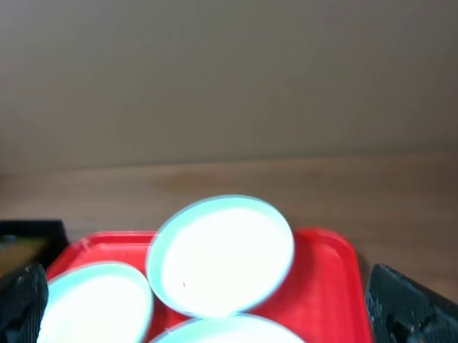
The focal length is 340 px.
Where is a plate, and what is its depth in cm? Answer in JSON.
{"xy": [222, 246], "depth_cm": 44.7}
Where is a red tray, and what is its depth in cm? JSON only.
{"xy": [316, 305], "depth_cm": 34.2}
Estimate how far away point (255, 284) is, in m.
0.380
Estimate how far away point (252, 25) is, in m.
0.557
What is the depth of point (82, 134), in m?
0.795
